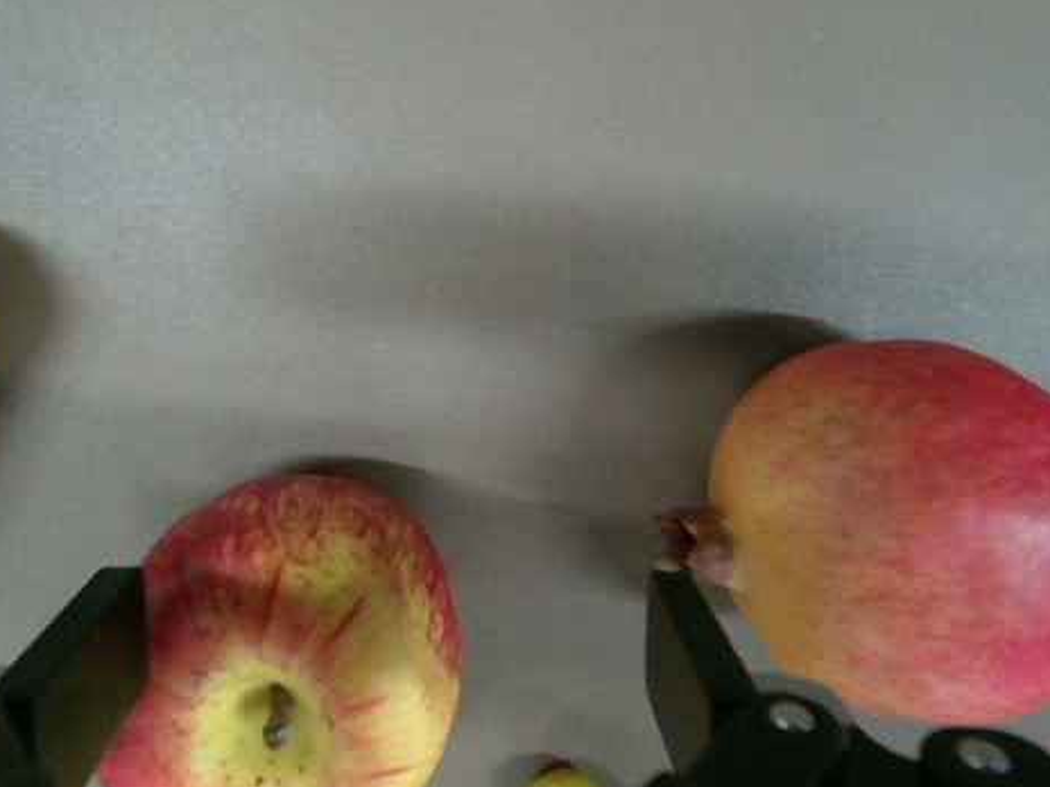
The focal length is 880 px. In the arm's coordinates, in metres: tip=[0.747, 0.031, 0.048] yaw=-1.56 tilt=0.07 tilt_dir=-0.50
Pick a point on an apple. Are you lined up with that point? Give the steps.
Apple: pixel (283, 675)
Where the gripper would land: (395, 621)
Gap right in the picture ≈ -0.019 m
Gap up in the picture ≈ -0.005 m
Picture right, in the arm's axes = (cos(yaw), sin(yaw)) = (cos(-1.56), sin(-1.56)) = (0.011, -1.000)
Picture up, in the arm's axes = (-sin(yaw), cos(yaw)) = (1.000, 0.011)
Move = gap right * picture right + gap up * picture up = -0.019 * (0.011, -1.000) + (-0.005) * (1.000, 0.011) = (-0.005, 0.019) m
New position = tip + move = (0.747, 0.031) + (-0.005, 0.019) = (0.742, 0.050) m
Length of the move = sqrt((-0.005)^2 + 0.019^2) = 0.01965 m
Lined up (within 0.02 m)? 0.01965 < 0.02, so yes
